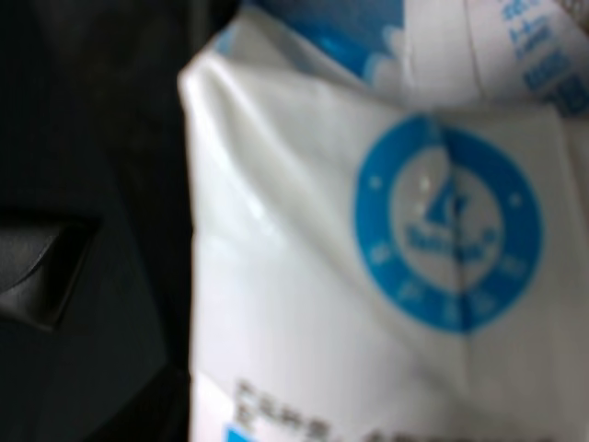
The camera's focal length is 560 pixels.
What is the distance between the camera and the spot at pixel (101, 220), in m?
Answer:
0.394m
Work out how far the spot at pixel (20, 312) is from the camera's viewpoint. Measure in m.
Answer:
0.368m
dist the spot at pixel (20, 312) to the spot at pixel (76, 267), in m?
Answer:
0.044m
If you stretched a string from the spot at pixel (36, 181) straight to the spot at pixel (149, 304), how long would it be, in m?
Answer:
0.122m
